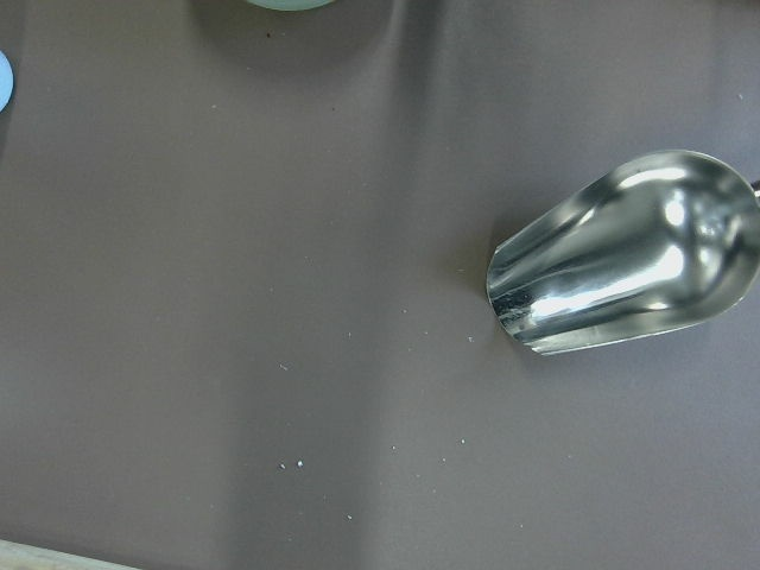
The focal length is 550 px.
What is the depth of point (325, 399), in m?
0.35
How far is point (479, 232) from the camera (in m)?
0.35
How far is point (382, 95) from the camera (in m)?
0.35
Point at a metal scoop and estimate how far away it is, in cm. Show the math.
Position in the image: (647, 252)
Edge pixels: (606, 174), (647, 336)
Size in the image = √((647 − 606)² + (336 − 174)²) = 167 px
Actual size ≈ 9.5 cm
Depth = focal length × actual size / size in the image = 550 × 9.5 / 167 = 31.3 cm
